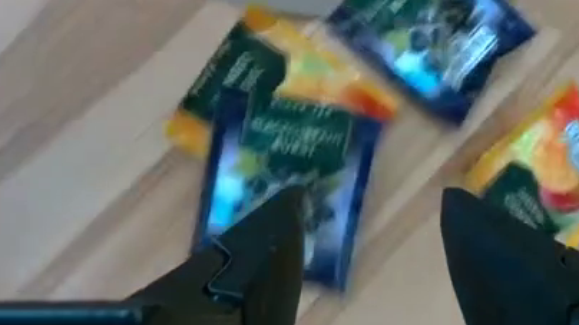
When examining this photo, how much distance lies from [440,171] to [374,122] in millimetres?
40

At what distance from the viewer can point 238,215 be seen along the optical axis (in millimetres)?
191

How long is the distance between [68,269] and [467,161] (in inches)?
6.80

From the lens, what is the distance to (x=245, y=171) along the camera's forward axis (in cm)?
19.0

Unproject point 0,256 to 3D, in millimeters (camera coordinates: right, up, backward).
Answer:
(-106, -35, -187)

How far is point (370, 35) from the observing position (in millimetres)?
197

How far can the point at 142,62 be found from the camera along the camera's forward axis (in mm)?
189

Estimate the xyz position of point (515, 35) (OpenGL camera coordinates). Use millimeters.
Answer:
(104, 59, -200)

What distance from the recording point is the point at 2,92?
0.184m

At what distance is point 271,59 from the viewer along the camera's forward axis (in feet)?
0.630

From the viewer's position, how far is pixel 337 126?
0.193 m

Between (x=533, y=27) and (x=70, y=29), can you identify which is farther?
(x=533, y=27)

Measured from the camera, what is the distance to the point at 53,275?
189 millimetres

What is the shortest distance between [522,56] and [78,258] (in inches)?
8.37

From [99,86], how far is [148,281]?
0.079 meters

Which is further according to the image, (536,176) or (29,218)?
(536,176)

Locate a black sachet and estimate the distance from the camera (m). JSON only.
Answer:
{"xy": [287, 162], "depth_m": 0.191}
